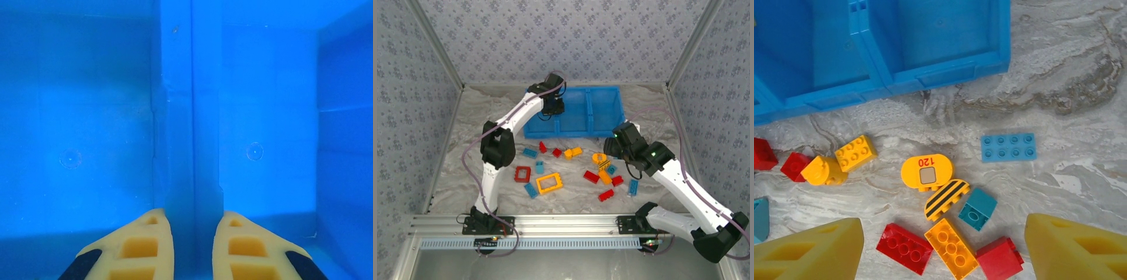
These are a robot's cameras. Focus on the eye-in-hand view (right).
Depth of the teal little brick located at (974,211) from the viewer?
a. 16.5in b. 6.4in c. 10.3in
c. 10.3in
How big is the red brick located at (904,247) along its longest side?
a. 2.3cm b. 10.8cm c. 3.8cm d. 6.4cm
d. 6.4cm
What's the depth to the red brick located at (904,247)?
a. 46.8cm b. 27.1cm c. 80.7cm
b. 27.1cm
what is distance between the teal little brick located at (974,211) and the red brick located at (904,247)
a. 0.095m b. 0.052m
a. 0.095m
